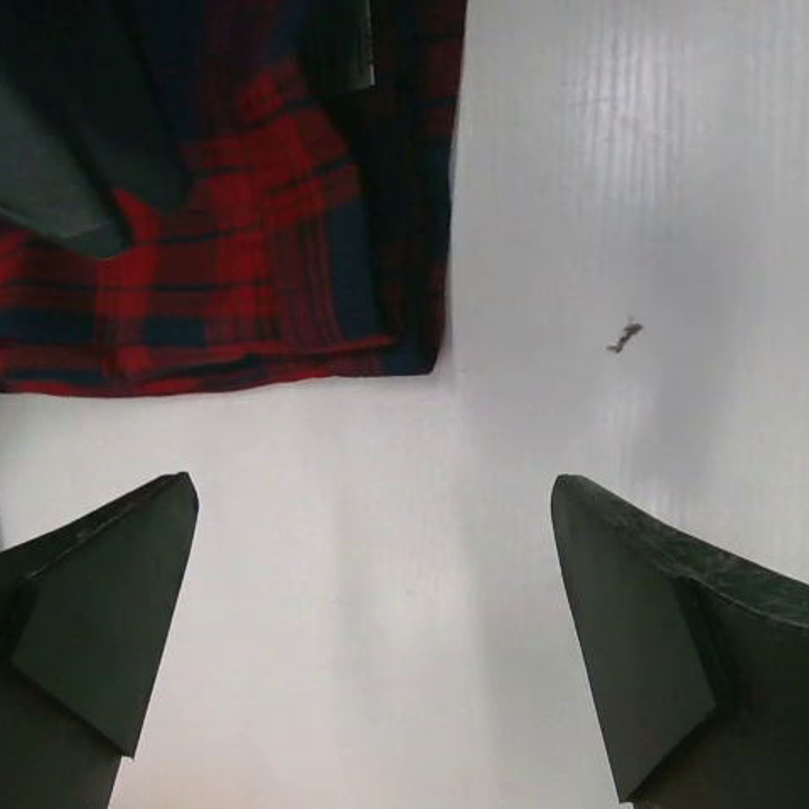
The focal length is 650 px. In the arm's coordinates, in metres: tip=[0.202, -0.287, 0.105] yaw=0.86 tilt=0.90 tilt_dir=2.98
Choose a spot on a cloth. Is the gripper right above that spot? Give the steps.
Cloth: at (297, 268)
Spot straight below the gripper: (532, 421)
Offset right in the picture ~ -0.077 m
Offset up in the picture ~ 0.054 m
Picture right, in the arm's axes = (cos(yaw), sin(yaw)) = (cos(0.86), sin(0.86)) = (0.652, 0.758)
Picture up, in the arm's axes = (-sin(yaw), cos(yaw)) = (-0.758, 0.652)
Move = offset right * picture right + offset up * picture up = -0.077 * (0.652, 0.758) + 0.054 * (-0.758, 0.652) = (-0.091, -0.023) m
New position = tip + move = (0.202, -0.287) + (-0.091, -0.023) = (0.111, -0.310) m
Length of the move = sqrt((-0.091)**2 + (-0.023)**2) = 0.094 m
Lined up (within 0.02 m)? 0.094 >= 0.02, so no
